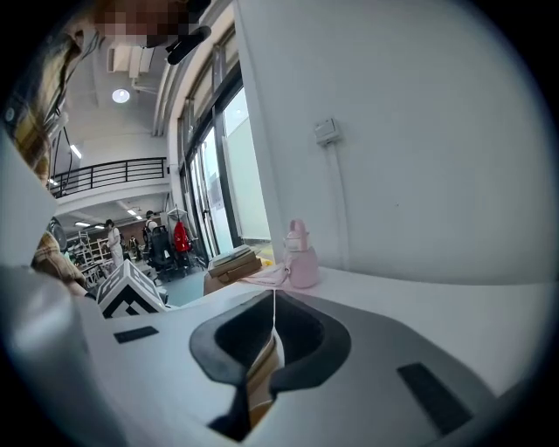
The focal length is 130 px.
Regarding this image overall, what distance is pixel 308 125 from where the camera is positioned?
0.44 meters

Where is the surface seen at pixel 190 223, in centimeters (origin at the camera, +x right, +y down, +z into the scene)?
(-192.0, -3.1, 262.3)

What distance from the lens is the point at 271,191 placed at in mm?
611

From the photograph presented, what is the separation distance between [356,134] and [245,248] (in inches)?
27.91

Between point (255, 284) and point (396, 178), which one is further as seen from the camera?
point (255, 284)

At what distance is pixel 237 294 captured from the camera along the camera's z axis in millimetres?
400

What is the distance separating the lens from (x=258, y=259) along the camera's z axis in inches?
27.20

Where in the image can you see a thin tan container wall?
(262,375)

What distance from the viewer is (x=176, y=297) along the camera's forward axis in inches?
65.14

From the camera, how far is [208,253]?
2.52m

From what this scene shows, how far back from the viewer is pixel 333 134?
0.38 metres

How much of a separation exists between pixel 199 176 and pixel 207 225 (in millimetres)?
838

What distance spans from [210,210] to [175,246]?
122.6 cm

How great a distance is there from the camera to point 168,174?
2940 mm

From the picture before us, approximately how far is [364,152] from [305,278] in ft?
1.43

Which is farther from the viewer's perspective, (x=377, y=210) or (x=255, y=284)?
(x=255, y=284)

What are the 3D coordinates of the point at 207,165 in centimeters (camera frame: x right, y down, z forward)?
(-106.4, -89.6, 177.1)

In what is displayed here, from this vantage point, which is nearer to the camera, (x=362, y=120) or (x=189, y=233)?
(x=362, y=120)
